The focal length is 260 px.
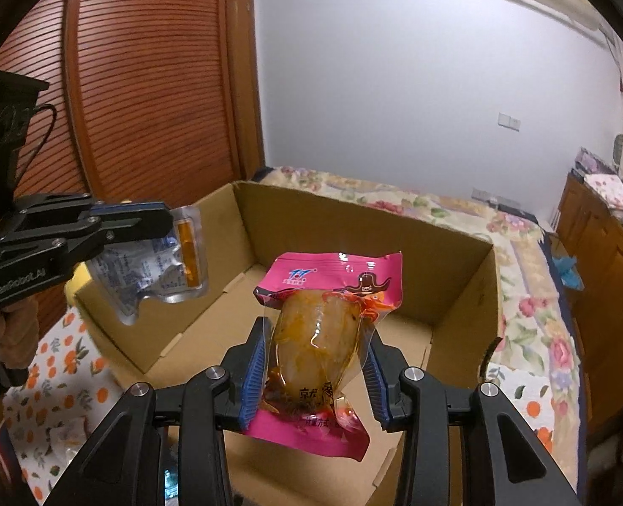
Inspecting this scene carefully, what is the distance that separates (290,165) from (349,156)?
1.802 ft

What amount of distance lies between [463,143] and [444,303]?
1.739 metres

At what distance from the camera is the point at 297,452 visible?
6.66 inches

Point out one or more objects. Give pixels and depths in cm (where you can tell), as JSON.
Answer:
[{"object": "open cardboard box", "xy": [362, 238], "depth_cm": 26.0}, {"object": "clear silvery packet", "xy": [159, 267]}, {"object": "orange-print sheet", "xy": [53, 377]}, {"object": "pink snack packet", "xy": [324, 327], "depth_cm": 9.8}]

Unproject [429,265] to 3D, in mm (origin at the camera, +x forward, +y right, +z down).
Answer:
(235, 115, 12)

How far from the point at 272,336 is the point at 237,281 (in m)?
0.250

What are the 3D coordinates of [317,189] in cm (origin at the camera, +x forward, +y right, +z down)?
(117.0, 2.7, -29.2)

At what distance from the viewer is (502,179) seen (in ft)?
4.814

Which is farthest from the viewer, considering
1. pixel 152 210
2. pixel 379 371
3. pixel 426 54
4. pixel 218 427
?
pixel 426 54

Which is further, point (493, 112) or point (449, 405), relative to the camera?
point (493, 112)

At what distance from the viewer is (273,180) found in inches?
42.21

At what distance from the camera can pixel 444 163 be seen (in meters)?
1.630

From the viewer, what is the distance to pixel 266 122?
2021 mm

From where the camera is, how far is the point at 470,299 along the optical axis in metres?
0.195

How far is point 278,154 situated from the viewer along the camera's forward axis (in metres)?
2.176

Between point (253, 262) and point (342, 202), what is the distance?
171 mm

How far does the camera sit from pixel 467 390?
6.7 cm
